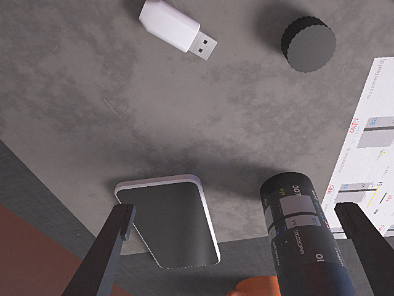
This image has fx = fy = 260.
the depth at pixel (190, 90)?
=> I'd say 16.9 cm.
Can you tell how far the phone at pixel (172, 219) is from the camera?
=> Depth: 25.1 cm.
Looking at this photo, would you say the plug at pixel (176, 28) is nearer to the camera than the bottle at pixel (302, 239)? True or false?
=> true
